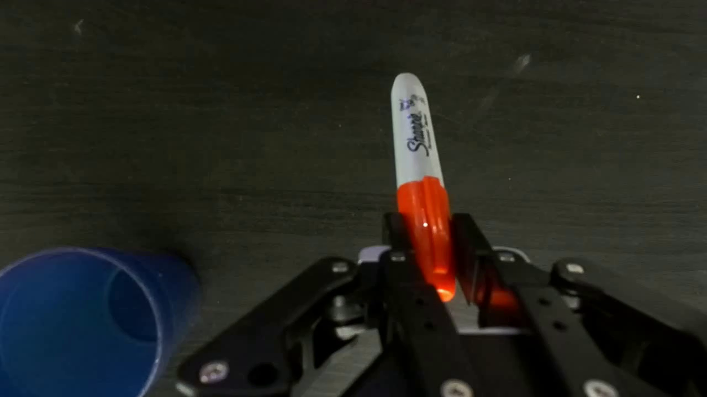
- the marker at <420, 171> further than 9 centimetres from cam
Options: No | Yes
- Yes
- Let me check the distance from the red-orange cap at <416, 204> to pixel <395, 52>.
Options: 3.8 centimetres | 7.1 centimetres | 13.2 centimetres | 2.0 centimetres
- 13.2 centimetres
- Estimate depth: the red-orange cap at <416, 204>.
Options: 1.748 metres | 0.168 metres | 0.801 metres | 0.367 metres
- 0.168 metres
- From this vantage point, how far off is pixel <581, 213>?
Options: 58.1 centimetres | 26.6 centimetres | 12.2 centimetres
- 26.6 centimetres
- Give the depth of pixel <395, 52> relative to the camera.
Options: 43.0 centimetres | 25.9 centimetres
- 25.9 centimetres
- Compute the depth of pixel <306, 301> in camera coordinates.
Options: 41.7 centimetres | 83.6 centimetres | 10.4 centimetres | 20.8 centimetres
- 10.4 centimetres
